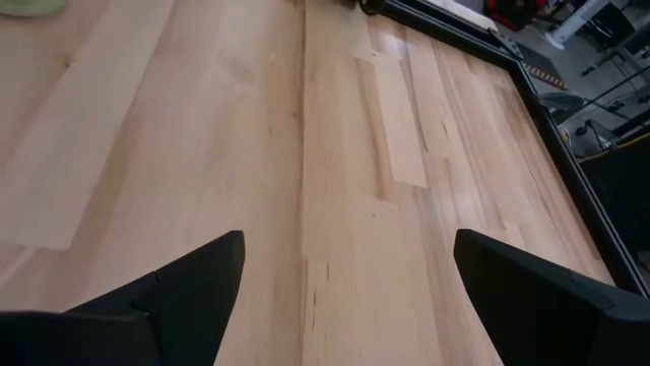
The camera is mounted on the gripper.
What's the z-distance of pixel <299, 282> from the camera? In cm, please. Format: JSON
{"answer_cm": 22.7}
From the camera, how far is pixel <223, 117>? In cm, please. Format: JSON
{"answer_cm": 27.4}
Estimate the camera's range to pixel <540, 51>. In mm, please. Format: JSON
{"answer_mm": 3363}
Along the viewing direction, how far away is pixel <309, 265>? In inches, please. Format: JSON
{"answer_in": 9.3}
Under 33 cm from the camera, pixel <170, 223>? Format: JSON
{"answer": true}
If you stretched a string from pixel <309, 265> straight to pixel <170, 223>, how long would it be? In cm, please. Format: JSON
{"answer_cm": 9.8}
